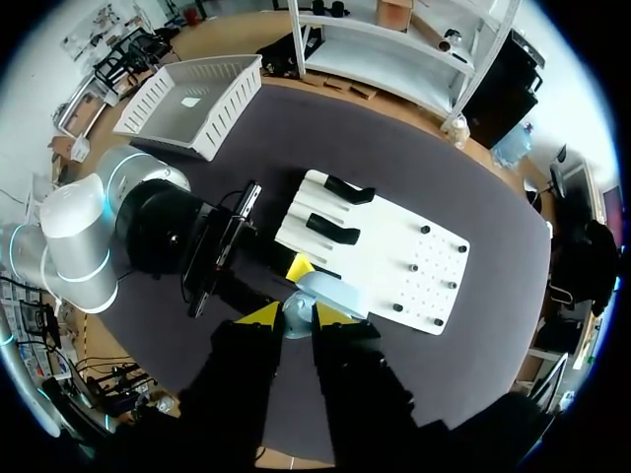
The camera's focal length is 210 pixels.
Which is farther from the spot the photo was taken from, the point at (158, 116) or the point at (360, 210)? Reply in plain English. -> In this photo, of the point at (158, 116) and the point at (360, 210), the more distant one is the point at (158, 116).
Camera-wise, the point at (195, 128) or the point at (354, 249), which is closer? Reply in plain English. -> Of the two, the point at (195, 128) and the point at (354, 249), the one nearest the camera is the point at (354, 249).
How far is the point at (395, 70) from where the picture was taken (millimeters)? Roughly is fine. Reply in plain English. -> In this image, the depth of the point at (395, 70) is roughly 1083 millimeters.
the point at (466, 253) further from lens than the point at (275, 83)
Write 1 for yes and 0 for no. -> 0
how far between the point at (158, 116) and the point at (360, 210)
In millimeters, please. Roughly is fine. Reply in plain English. -> The Euclidean distance from the point at (158, 116) to the point at (360, 210) measures 544 millimeters.
